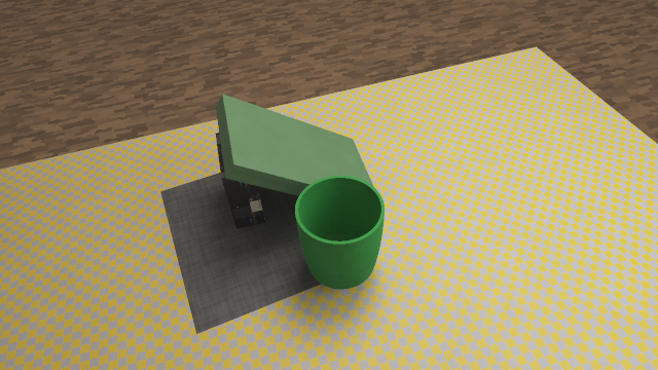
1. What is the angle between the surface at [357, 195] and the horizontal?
89 deg
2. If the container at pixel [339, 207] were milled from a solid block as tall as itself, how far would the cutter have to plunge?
116 mm
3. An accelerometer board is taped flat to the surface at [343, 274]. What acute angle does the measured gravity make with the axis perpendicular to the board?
85 deg
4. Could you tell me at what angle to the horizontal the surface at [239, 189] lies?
90 deg
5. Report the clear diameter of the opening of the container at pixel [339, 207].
107 mm
